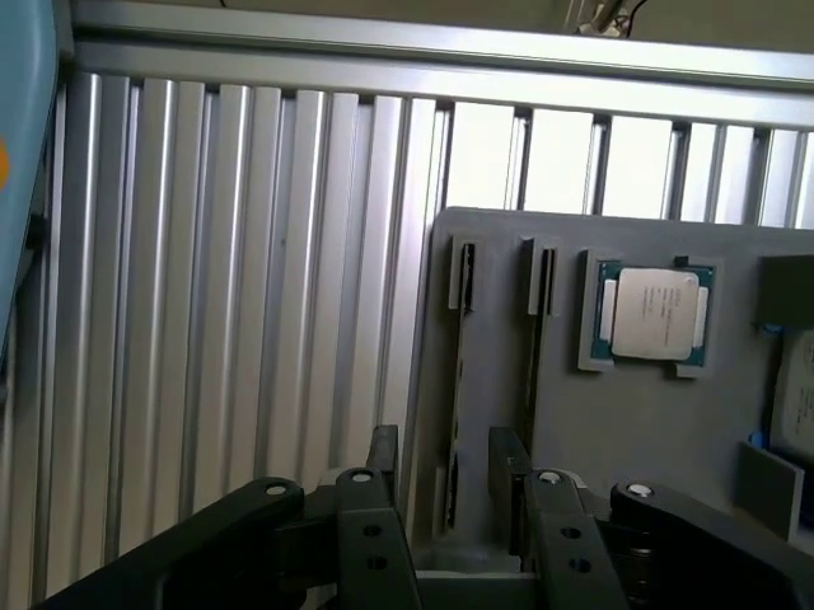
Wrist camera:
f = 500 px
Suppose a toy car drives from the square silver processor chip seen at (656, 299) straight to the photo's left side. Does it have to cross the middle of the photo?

Yes.

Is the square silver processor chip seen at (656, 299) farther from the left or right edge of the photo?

Left.

